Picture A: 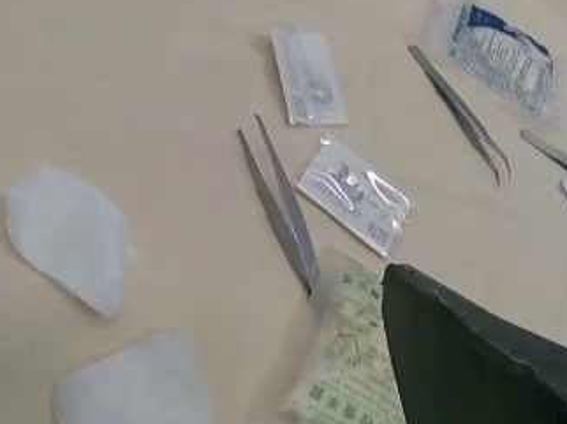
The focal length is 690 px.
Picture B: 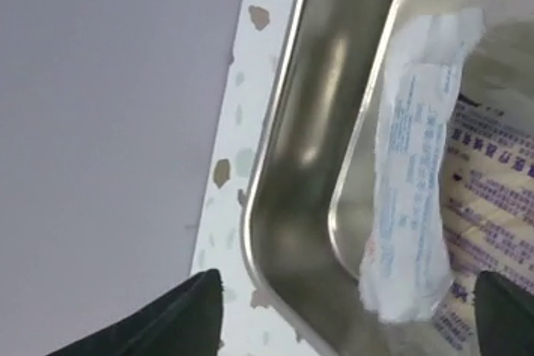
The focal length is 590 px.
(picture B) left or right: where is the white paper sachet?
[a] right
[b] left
[a]
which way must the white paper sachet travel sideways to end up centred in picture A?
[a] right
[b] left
[a]
